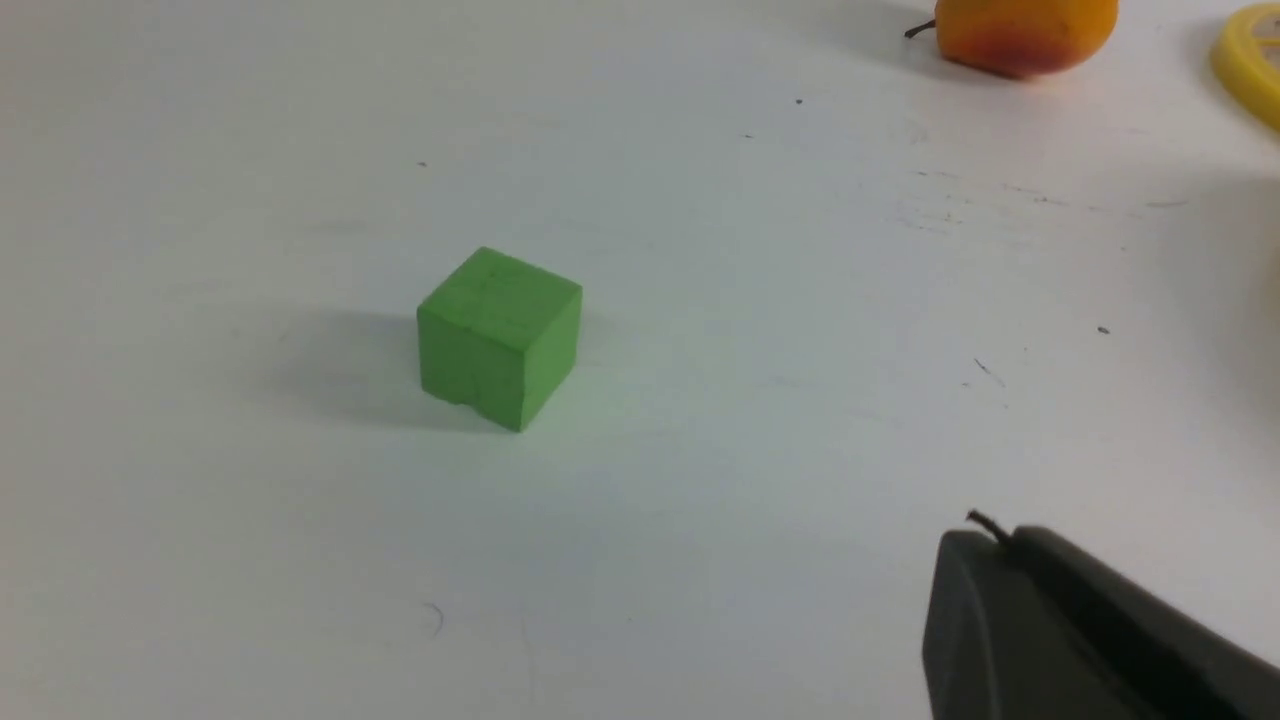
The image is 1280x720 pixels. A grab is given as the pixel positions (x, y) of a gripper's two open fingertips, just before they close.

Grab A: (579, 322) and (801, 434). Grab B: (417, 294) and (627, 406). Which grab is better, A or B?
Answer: B

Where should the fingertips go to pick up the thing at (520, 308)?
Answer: [[392, 316], [615, 415]]

